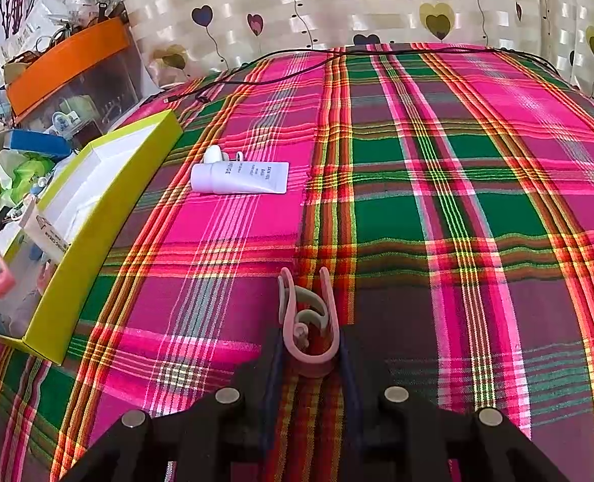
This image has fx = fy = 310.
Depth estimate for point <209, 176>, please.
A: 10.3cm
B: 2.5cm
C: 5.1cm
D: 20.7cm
D

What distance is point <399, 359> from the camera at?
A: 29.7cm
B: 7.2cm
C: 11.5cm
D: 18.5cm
C

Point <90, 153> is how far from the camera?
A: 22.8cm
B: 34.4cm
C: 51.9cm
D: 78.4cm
B

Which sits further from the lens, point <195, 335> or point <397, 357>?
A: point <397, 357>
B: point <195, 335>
B

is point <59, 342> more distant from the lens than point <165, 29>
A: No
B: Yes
A

